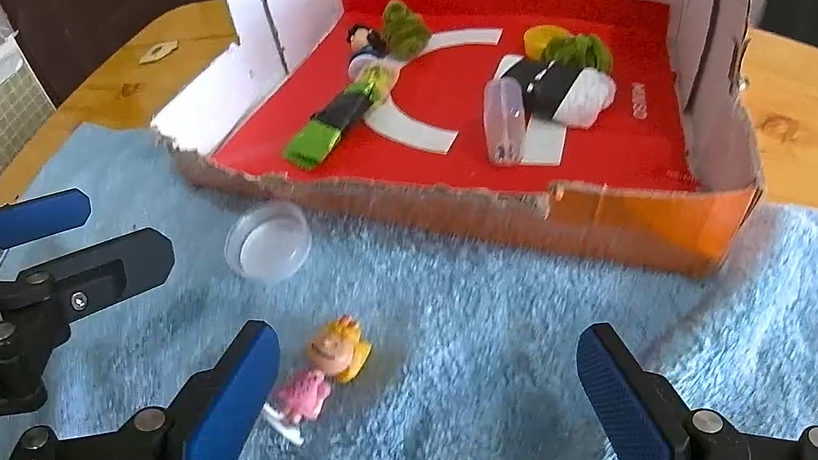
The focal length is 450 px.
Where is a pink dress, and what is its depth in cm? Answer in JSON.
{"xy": [306, 391], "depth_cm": 14.3}
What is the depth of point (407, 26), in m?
0.27
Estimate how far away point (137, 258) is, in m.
0.11
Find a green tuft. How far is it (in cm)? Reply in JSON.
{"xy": [406, 32], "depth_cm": 27.5}
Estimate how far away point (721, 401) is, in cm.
12.2
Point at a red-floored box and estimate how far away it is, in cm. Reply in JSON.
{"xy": [655, 212], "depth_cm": 12.4}
